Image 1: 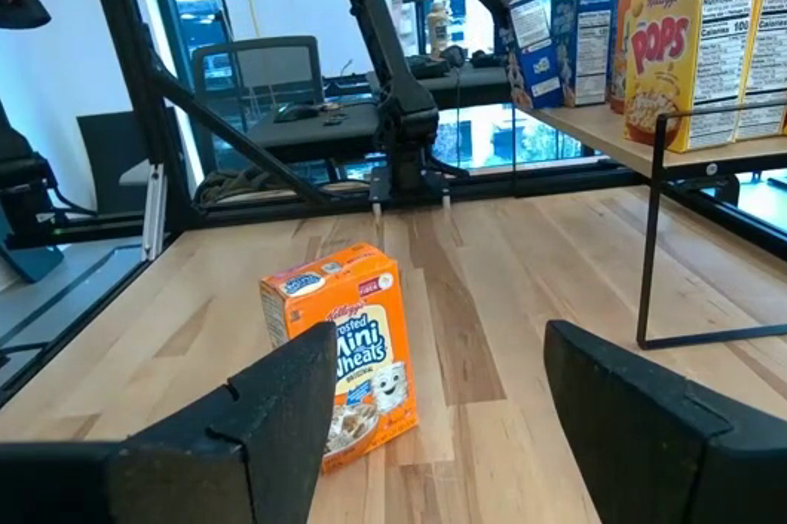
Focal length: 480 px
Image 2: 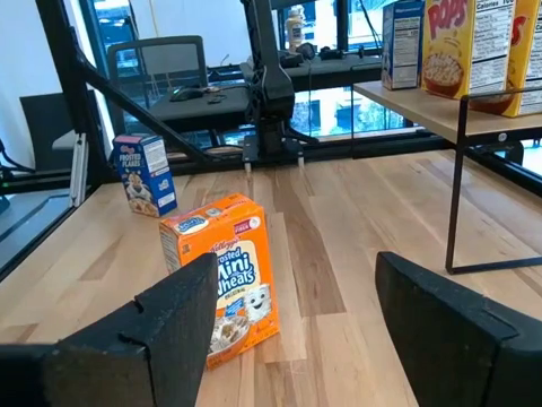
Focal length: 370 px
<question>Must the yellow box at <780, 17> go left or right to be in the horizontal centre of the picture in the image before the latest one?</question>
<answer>left</answer>
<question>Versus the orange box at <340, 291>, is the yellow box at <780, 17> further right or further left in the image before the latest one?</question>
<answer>right</answer>
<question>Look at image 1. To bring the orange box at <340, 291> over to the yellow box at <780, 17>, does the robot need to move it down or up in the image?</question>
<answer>up</answer>
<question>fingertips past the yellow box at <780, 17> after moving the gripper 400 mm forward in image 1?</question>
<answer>Yes</answer>
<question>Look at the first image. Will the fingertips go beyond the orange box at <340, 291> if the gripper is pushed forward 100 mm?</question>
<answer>No</answer>
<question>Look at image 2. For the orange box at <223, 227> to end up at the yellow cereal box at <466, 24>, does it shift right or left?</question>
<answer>right</answer>
